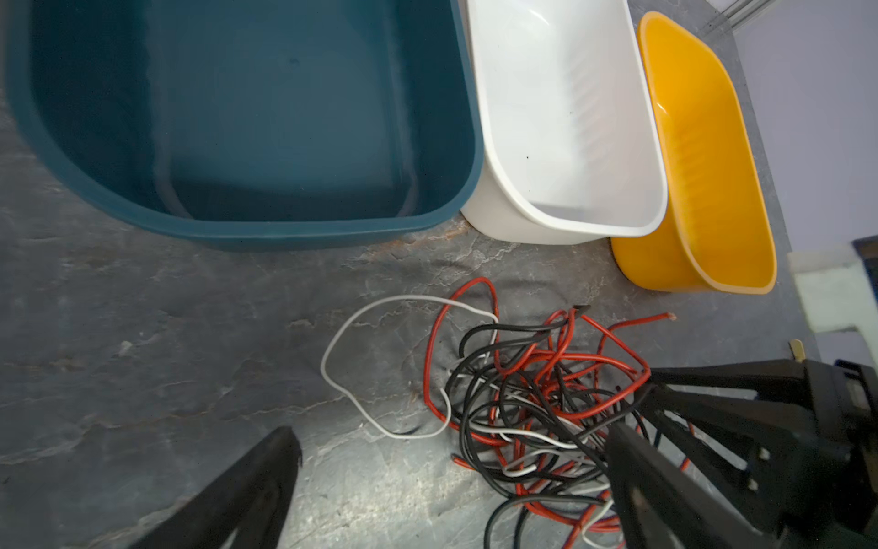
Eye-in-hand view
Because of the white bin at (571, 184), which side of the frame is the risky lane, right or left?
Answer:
Right
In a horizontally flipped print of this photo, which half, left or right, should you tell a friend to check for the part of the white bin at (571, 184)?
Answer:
Left
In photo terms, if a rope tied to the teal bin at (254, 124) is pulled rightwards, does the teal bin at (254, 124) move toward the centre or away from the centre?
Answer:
Toward the centre
